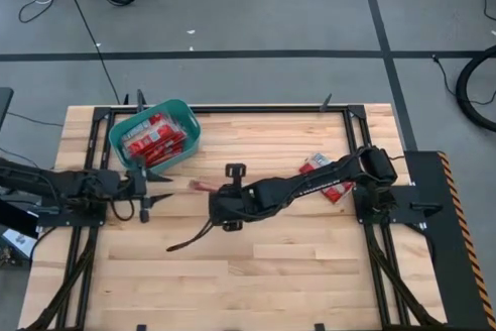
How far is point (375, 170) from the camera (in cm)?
68.7
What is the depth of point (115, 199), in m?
0.84
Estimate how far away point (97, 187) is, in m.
0.75
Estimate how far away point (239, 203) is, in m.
0.72
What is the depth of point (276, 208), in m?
0.69
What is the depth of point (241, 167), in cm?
83.7
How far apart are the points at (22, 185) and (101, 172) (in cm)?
24.8
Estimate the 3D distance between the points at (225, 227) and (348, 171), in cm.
35.6
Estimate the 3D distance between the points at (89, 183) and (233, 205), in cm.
35.1
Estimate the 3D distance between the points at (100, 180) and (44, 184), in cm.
15.0
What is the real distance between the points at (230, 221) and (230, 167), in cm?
15.7
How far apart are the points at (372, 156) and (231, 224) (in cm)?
38.5
